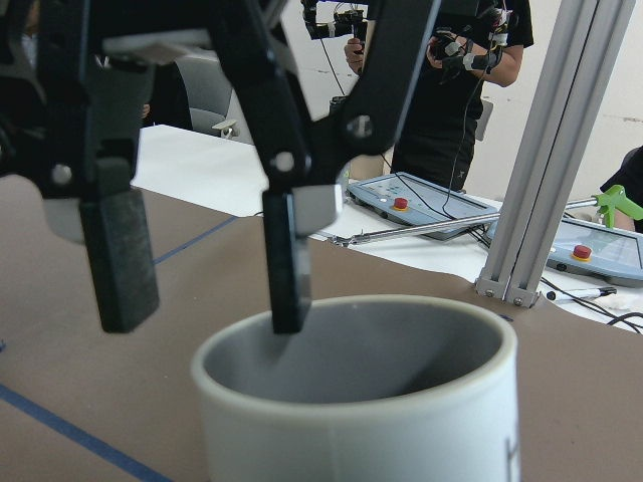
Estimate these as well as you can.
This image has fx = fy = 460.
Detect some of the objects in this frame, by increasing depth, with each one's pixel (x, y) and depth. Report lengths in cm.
white cup: [384, 388]; 15.9 cm
aluminum extrusion post: [586, 40]; 43.0 cm
blue gray control box: [582, 247]; 86.5 cm
silver metal rod: [363, 238]; 88.7 cm
blue gray control box: [402, 198]; 101.2 cm
green clamp: [615, 198]; 101.8 cm

